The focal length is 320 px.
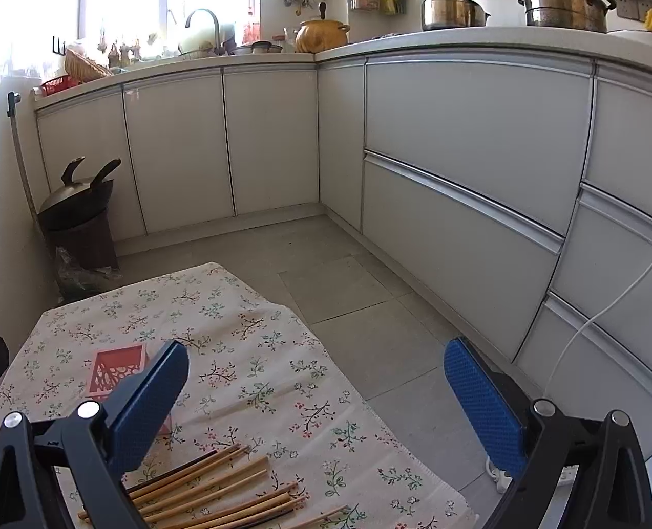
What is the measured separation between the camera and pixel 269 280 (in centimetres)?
107.7

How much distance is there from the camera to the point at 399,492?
0.874ft

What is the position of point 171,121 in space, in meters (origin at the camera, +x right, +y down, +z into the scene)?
(-0.591, -0.549, 1.020)

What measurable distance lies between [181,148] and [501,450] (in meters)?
1.30

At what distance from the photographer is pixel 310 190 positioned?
4.693 ft

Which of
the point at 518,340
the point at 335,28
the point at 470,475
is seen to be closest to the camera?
the point at 470,475

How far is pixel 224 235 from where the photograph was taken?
1.36 m

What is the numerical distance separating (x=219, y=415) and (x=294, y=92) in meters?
1.22

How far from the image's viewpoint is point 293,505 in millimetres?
259

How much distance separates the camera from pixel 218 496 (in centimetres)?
25.8

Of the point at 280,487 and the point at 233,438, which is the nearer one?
the point at 280,487

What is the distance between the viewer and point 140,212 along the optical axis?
44.65 inches

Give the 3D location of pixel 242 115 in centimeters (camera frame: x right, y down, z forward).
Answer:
(-33.1, -59.4, 113.1)

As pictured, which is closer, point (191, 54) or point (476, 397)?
point (476, 397)

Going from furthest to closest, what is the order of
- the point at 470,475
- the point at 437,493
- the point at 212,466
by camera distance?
1. the point at 470,475
2. the point at 212,466
3. the point at 437,493

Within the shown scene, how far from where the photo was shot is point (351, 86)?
974 millimetres

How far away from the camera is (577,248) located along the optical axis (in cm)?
42.5

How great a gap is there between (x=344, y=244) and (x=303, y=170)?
39.1 cm

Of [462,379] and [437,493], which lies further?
[437,493]

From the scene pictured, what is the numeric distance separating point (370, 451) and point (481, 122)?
630 mm

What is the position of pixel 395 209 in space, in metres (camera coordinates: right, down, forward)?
(0.214, -0.168, 0.942)

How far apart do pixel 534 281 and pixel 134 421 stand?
661 millimetres

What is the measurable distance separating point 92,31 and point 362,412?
209.8 centimetres
